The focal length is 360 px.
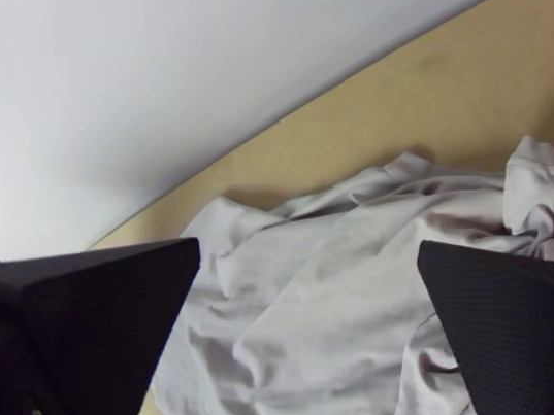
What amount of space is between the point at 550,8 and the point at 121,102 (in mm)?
509

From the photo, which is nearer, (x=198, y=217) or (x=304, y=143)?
(x=304, y=143)

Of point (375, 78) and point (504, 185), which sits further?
point (375, 78)

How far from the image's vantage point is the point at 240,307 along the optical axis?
0.396m

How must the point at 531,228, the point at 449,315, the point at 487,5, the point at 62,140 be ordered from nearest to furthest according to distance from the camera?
the point at 449,315
the point at 531,228
the point at 487,5
the point at 62,140

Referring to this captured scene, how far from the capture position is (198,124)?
1.537ft

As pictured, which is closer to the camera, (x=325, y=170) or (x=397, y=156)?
(x=397, y=156)

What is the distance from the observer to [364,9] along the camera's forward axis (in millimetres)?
335

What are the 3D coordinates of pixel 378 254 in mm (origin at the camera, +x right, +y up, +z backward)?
(80, -39, -275)

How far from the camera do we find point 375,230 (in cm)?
28.4

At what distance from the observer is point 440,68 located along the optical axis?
0.312 m

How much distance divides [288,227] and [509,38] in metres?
0.301

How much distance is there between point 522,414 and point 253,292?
1.146ft

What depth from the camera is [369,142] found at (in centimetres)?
35.0

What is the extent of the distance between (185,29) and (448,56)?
0.277m

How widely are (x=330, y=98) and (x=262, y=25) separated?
11.8cm

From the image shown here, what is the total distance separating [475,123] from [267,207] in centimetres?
24.8

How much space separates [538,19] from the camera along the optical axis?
0.244 meters

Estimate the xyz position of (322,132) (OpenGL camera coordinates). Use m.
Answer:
(0.051, 0.085, -0.393)

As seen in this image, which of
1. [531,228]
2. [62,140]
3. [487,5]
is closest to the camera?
[531,228]

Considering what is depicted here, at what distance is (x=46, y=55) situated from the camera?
31.4cm

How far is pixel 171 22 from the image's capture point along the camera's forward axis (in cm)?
31.8

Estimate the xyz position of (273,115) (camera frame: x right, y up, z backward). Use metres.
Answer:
(-0.005, 0.125, -0.476)
